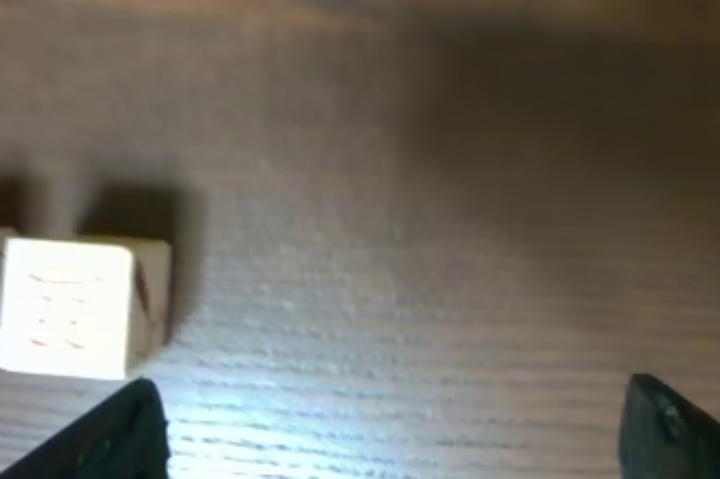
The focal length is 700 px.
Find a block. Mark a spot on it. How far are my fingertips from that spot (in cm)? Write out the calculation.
Where the fingertips would meet: at (379, 440), depth ≈ 9.5 cm
Block: at (82, 293), depth ≈ 15.9 cm
Forward = object depth - fingertip depth = 15.9 - 9.5 = 6.4 cm
Right of the fingertips ≈ -6.8 cm
Down from the fingertips ≈ -1.0 cm
Total distance = sqrt(forward^2 + right^2 + down^2) = sqrt(6.4^2 + (-6.8)^2 + (-1.0)^2) = 9.4 cm
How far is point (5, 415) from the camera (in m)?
0.189
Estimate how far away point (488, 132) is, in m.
0.187
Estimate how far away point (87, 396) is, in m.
0.189
